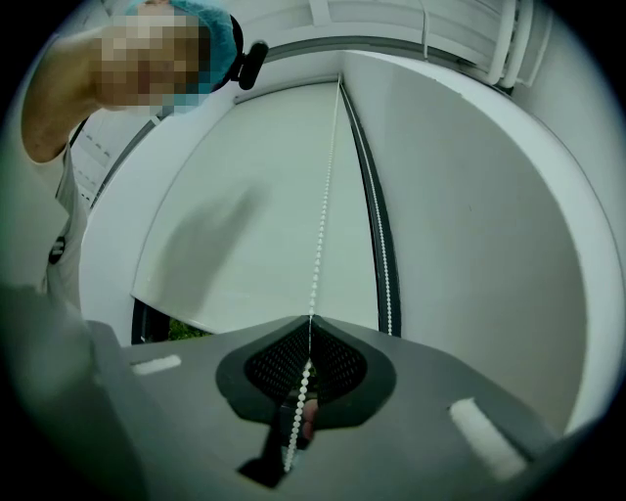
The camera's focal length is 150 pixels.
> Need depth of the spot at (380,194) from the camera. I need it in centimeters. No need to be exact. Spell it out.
Twenty-nine centimetres
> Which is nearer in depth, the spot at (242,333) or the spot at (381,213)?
The spot at (242,333)
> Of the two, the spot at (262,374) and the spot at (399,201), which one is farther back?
The spot at (399,201)
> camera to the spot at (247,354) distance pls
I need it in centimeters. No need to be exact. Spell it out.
Five centimetres
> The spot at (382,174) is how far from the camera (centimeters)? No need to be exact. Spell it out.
Twenty-eight centimetres
